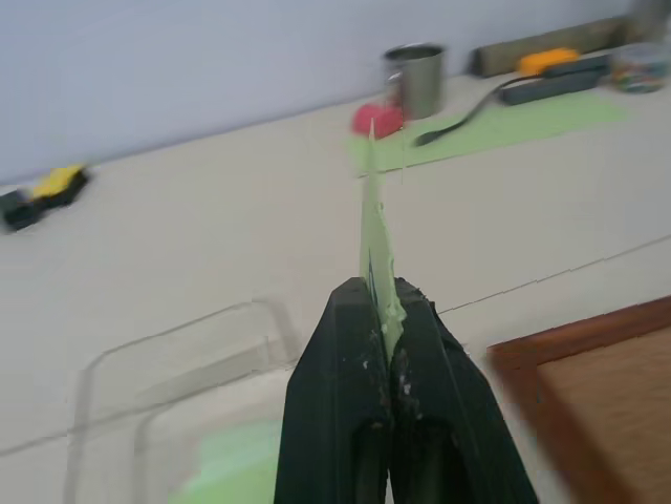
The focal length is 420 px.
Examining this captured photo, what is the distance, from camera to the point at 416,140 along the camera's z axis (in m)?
0.50

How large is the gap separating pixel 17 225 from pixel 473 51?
65.6 centimetres

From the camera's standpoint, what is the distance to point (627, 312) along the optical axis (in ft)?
0.80

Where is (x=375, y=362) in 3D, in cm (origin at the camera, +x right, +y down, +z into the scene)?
(0.6, 1.6, 6.3)

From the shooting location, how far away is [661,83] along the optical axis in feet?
1.69

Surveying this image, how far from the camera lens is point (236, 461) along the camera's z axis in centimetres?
21.2

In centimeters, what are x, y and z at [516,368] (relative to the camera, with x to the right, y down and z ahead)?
(10.1, 6.2, 22.9)

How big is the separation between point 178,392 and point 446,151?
14.59 inches

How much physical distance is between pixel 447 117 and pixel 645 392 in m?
0.42

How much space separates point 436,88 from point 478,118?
0.219 feet

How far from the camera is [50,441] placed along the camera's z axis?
23.8 centimetres

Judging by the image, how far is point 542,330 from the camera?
10.16 inches

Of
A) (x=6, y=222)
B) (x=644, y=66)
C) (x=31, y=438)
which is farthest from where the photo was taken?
(x=644, y=66)

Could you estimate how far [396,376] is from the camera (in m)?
0.06

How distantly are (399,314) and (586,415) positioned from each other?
0.19 metres

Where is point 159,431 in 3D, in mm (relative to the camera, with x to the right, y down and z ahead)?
(-100, 99, 233)

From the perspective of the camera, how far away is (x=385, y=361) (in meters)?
0.07

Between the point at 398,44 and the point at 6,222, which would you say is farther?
the point at 398,44

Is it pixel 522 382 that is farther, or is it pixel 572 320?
pixel 572 320

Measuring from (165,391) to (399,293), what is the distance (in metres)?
0.23

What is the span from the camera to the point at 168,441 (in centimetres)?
22.7

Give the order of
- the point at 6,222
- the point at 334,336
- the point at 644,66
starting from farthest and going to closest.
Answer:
the point at 644,66, the point at 6,222, the point at 334,336

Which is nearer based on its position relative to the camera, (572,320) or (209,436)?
(209,436)
